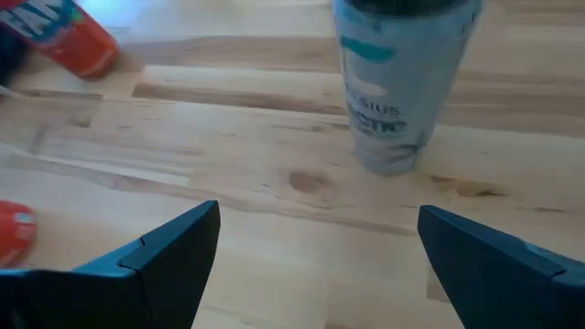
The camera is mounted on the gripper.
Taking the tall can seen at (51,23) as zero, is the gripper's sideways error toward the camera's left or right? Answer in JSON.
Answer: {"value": "right"}
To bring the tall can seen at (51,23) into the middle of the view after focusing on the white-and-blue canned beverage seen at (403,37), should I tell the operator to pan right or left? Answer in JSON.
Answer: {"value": "left"}
